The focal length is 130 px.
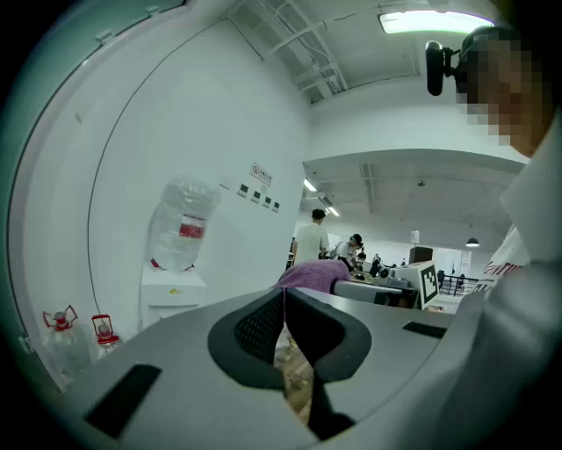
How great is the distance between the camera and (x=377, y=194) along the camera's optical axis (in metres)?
3.671

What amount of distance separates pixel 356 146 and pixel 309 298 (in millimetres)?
1597

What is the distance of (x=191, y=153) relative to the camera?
647mm

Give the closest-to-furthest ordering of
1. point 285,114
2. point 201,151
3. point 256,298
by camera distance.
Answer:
point 256,298 → point 201,151 → point 285,114

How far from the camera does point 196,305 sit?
1.682 feet

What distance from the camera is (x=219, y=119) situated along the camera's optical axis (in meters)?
0.730

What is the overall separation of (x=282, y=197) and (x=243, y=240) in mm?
587

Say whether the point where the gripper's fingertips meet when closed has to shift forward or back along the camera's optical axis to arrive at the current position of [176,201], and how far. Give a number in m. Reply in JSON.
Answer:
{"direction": "forward", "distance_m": 0.354}

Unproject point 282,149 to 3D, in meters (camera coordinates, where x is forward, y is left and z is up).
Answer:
(1.258, -0.005, 0.770)

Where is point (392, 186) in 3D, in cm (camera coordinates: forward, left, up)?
(304.9, -316.6, 107.6)

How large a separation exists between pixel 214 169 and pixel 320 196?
3660 mm

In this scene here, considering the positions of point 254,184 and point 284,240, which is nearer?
point 254,184

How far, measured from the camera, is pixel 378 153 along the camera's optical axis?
104.8 centimetres

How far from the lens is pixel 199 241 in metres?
0.575

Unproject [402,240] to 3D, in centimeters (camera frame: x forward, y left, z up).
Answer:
(382.6, -440.3, -58.1)

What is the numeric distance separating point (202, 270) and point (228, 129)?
1000 mm

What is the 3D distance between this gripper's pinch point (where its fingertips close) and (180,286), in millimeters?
604

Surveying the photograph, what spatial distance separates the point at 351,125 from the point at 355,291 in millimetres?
1841

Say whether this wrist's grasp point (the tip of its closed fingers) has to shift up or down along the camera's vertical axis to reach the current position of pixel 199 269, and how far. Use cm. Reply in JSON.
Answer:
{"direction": "down", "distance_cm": 23.9}

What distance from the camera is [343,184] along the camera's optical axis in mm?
3755

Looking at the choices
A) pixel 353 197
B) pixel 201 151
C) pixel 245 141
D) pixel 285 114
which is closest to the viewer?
pixel 201 151

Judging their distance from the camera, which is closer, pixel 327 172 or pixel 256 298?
pixel 256 298

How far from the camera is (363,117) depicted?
46.21 inches

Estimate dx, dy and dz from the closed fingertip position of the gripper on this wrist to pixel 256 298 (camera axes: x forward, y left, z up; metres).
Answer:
(-0.025, 0.025, 0.002)

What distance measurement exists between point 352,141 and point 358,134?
0.109 m

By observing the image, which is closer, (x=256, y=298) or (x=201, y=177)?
(x=256, y=298)

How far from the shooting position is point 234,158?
2.878ft
